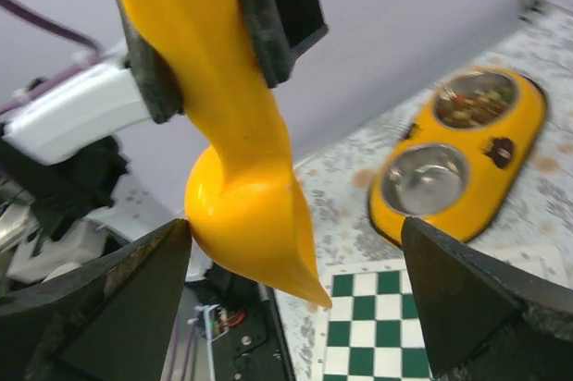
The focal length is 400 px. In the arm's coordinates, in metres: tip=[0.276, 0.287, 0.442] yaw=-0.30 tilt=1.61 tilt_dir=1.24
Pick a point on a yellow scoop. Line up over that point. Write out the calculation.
Yellow scoop: pixel (247, 210)
Going straight down, the gripper lands at: (296, 222)
Offset right in the picture ≈ -0.006 m
Offset up in the picture ≈ -0.006 m, after correcting for the viewing angle (in raw pixels, the point is above the landing spot)
Picture right, in the arm's axes = (cos(yaw), sin(yaw)) = (cos(-0.30), sin(-0.30)) = (0.955, -0.296)
Picture up, in the arm's axes = (-sin(yaw), cos(yaw)) = (0.296, 0.955)
Move = offset right × picture right + offset up × picture up = -0.006 × (0.955, -0.296) + (-0.006) × (0.296, 0.955) = (-0.008, -0.004) m
Goal = tip + move = (0.276, 0.287) + (-0.008, -0.004) = (0.268, 0.283) m
Distance to move = √((-0.008)² + (-0.004)²) = 0.009 m
Lined up already (within 0.02 m)? 0.009 < 0.02, so yes
